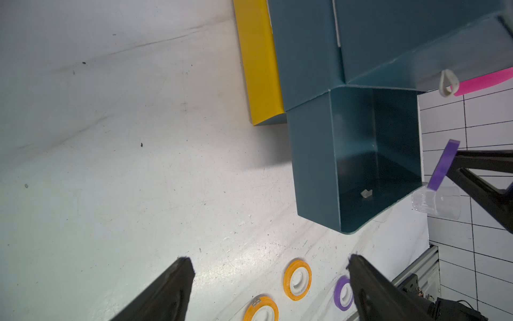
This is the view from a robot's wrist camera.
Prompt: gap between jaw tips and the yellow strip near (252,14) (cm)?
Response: 24.3 cm.

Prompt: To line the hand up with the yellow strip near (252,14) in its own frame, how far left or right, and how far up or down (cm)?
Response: Left 1.4 cm, up 13.7 cm.

